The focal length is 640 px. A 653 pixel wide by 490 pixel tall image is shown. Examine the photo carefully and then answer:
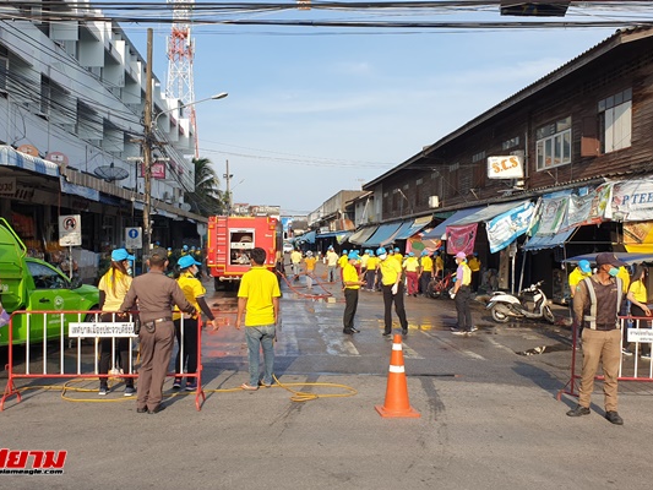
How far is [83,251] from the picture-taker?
839 inches

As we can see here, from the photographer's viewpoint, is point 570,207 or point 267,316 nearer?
point 267,316

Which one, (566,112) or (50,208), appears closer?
(566,112)

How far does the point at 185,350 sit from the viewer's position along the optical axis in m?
7.99

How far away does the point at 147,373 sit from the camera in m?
6.77

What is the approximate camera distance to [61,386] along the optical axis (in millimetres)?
8091

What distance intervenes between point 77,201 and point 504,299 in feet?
50.4

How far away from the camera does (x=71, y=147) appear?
28.0 m

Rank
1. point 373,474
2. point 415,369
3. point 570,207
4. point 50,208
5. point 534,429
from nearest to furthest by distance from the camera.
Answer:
1. point 373,474
2. point 534,429
3. point 415,369
4. point 570,207
5. point 50,208

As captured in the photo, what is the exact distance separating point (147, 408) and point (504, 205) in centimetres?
1725

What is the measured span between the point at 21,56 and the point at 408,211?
861 inches

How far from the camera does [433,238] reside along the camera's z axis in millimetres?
24878

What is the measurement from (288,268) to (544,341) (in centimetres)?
3622

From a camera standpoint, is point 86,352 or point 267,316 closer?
point 267,316

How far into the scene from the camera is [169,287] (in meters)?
6.70

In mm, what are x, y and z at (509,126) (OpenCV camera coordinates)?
(6659, -4329, 23910)

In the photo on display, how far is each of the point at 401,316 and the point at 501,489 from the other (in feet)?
29.6

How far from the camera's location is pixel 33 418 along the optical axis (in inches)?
257

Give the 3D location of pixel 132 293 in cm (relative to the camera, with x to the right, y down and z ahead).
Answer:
(-209, 52, 678)

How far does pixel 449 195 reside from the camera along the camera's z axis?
29758mm

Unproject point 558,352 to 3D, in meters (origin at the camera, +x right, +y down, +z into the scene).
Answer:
(4.31, 2.00, 12.25)

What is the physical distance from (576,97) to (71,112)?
19.5 metres

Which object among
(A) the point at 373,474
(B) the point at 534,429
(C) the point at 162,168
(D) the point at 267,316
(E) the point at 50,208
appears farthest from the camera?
(C) the point at 162,168
